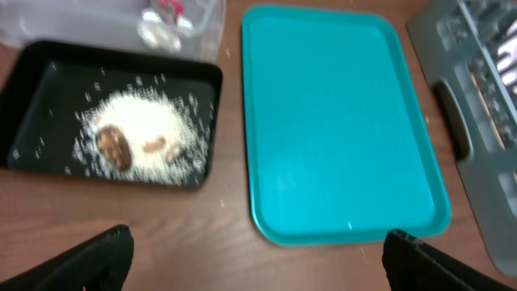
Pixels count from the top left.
pre-approach end effector alignment for the black tray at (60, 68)	0.293m to the left, then 0.007m up
the black tray distance from lens	0.383m
